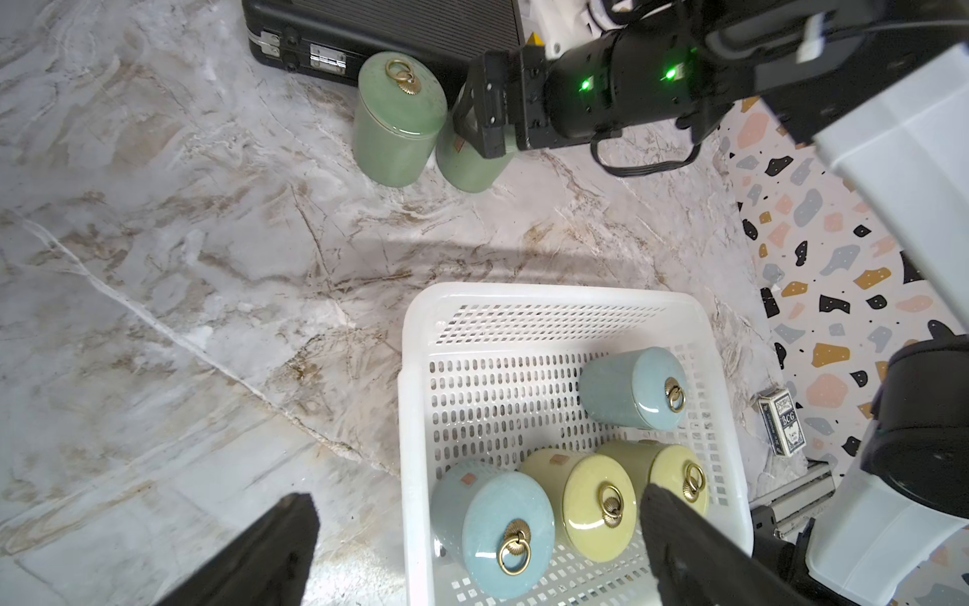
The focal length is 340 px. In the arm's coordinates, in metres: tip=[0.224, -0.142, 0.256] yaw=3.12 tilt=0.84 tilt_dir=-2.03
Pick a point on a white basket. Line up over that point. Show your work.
White basket: at (415, 420)
Where the gripper would land: (362, 444)
Gap right in the image ≈ 0.019 m
Gap up in the image ≈ 0.019 m
Image right, in the arm's axes = (cos(yaw), sin(yaw)) = (cos(3.12), sin(3.12)) = (-1.000, 0.022)
Image up, in the arm's axes = (-sin(yaw), cos(yaw)) = (-0.022, -1.000)
Move = gap right × image right + gap up × image up = 0.019 × (-1.000, 0.022) + 0.019 × (-0.022, -1.000) = (-0.019, -0.019) m
Goal = tip + move = (0.224, -0.142) + (-0.019, -0.019) = (0.205, -0.161) m
Distance to move = √((-0.019)² + (-0.019)²) = 0.027 m
Lined up already (within 0.02 m)? 0.027 ≥ 0.02, so no
